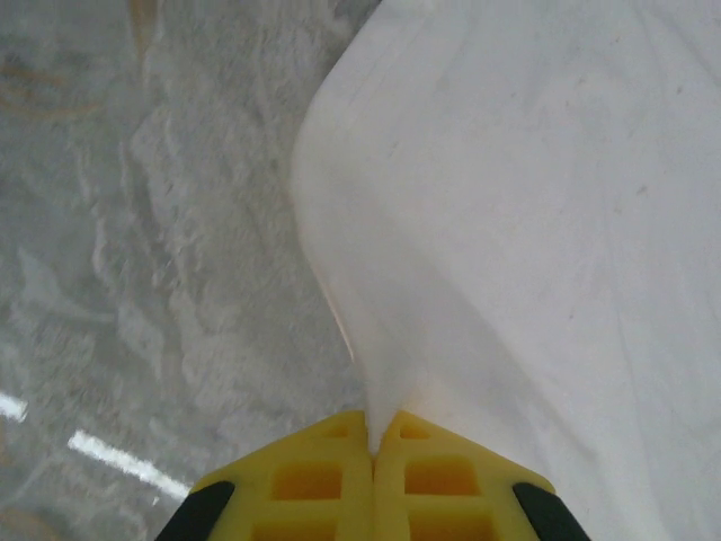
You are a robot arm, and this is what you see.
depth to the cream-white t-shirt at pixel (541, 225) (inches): 10
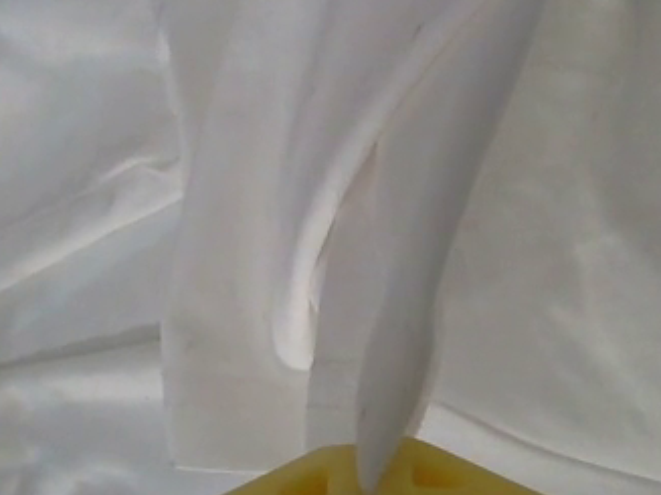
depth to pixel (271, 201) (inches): 8
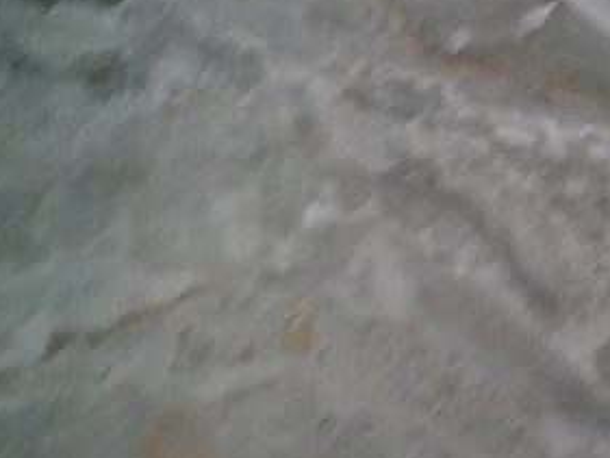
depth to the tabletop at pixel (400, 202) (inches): 8
